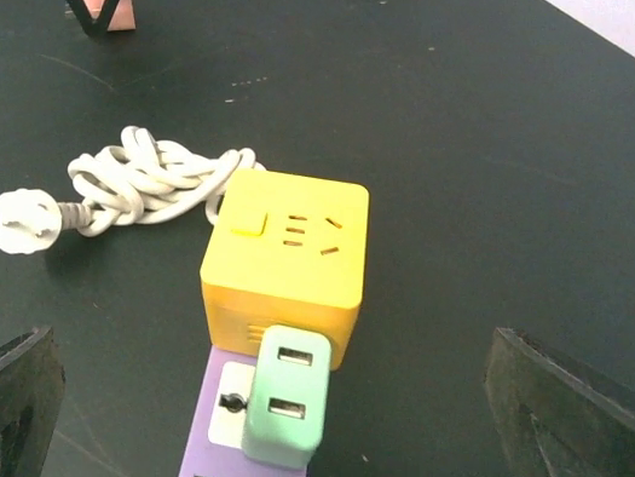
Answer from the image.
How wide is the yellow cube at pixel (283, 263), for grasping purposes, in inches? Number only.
2.3
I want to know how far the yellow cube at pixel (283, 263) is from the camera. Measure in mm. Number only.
173
